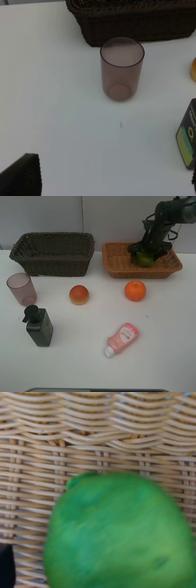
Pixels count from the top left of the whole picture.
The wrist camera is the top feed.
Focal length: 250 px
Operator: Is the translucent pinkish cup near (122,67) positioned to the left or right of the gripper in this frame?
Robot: right
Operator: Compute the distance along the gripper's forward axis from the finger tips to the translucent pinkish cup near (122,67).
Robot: roughly 24.0 centimetres
